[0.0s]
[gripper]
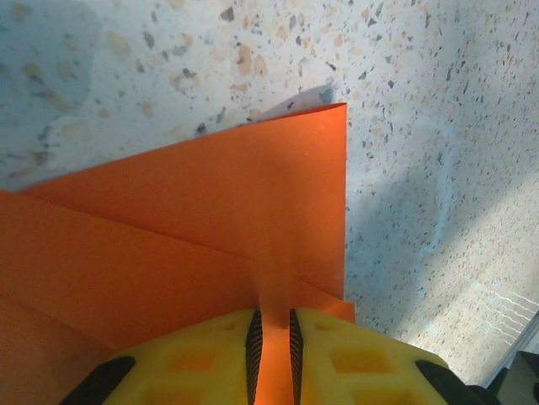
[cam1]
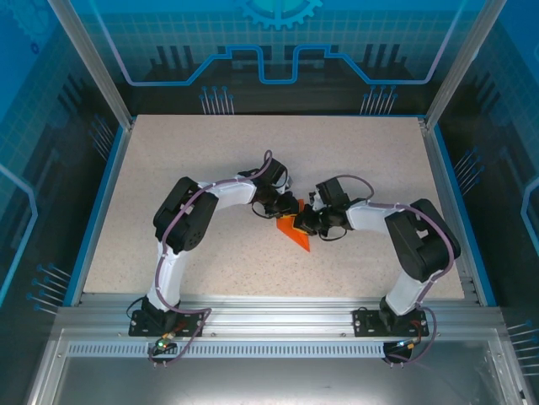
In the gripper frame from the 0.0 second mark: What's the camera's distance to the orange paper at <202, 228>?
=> Approx. 71mm.
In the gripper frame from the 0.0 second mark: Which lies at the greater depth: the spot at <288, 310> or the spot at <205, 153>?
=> The spot at <288, 310>.
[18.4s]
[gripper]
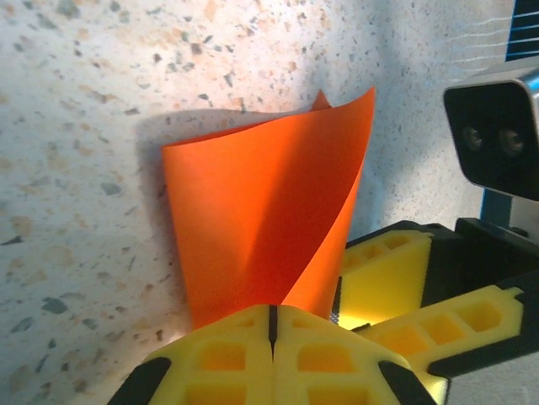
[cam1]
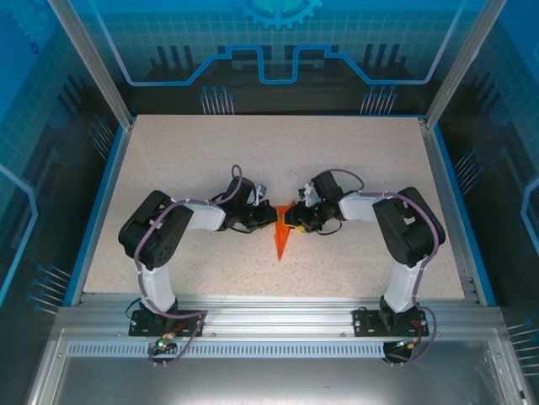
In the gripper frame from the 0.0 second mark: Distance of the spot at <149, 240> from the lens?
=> Approx. 65mm.
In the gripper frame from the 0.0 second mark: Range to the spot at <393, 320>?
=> Approx. 154mm.
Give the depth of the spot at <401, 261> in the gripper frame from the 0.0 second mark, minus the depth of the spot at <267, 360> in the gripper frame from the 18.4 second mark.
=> 77mm.
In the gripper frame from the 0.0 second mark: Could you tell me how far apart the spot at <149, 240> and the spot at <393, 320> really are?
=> Approx. 130mm.
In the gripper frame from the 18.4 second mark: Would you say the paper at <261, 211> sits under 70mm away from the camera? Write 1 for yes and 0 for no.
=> 0
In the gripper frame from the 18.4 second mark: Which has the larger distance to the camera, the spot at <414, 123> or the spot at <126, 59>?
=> The spot at <414, 123>.
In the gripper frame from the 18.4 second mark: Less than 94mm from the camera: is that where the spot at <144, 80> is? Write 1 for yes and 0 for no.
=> 1
